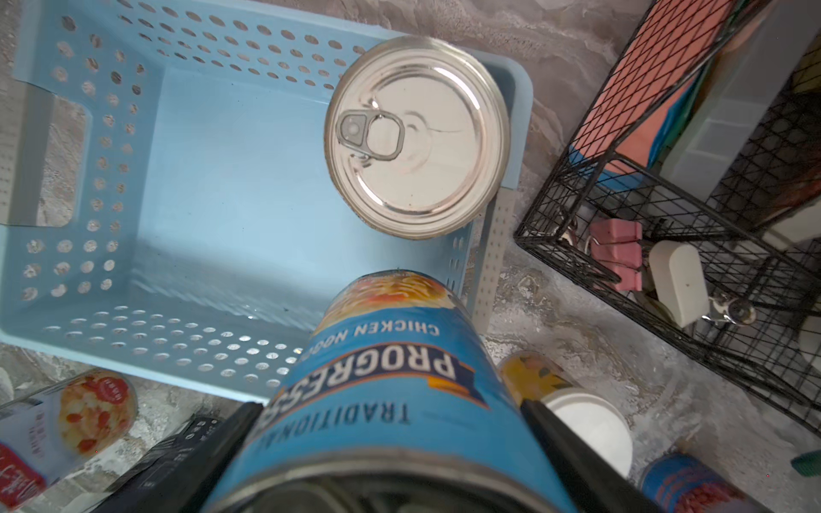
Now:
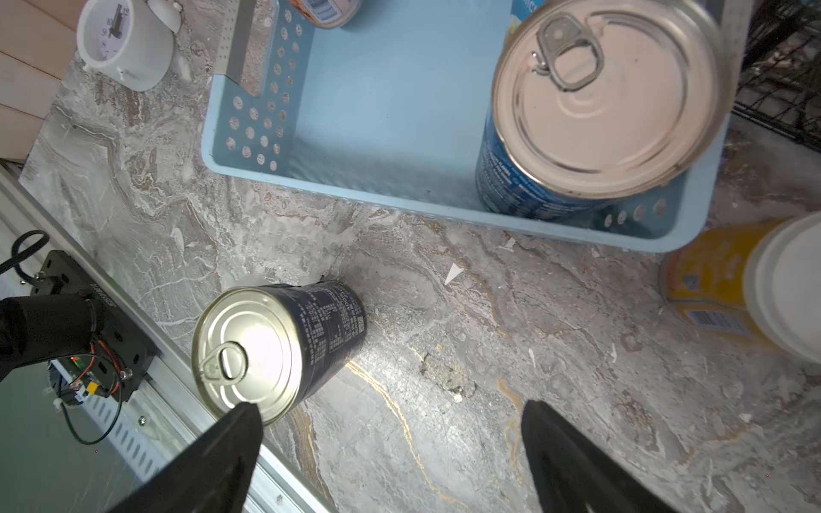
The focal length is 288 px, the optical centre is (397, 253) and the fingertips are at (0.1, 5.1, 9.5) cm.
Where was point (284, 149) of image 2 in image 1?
[123, 260]
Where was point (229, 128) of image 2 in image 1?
[25, 279]
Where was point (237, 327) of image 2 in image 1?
out of view
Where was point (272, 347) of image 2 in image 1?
out of view
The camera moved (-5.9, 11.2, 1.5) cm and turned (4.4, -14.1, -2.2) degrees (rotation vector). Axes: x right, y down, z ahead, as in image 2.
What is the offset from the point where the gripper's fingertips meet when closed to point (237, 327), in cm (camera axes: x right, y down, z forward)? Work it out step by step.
In image 1: out of view, so can't triangulate
Depth by eye ≈ 16.8 cm
Right of the camera ≈ -9.3 cm
Down from the camera ≈ 4.0 cm
From the fingertips = (right, down, depth) - fingertips = (-9.3, 4.0, 16.8) - (0.1, 5.1, 9.5) = (-9.4, -1.1, 7.3) cm
Between the fingers? no
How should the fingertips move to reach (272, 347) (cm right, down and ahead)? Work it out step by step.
In image 1: out of view, so can't triangulate
Depth by eye ≈ 16.2 cm
Right of the camera ≈ -7.0 cm
Down from the camera ≈ 4.9 cm
From the fingertips = (right, down, depth) - fingertips = (-7.0, 4.9, 16.2) - (0.1, 5.1, 9.5) = (-7.1, -0.2, 6.7) cm
Between the fingers? no
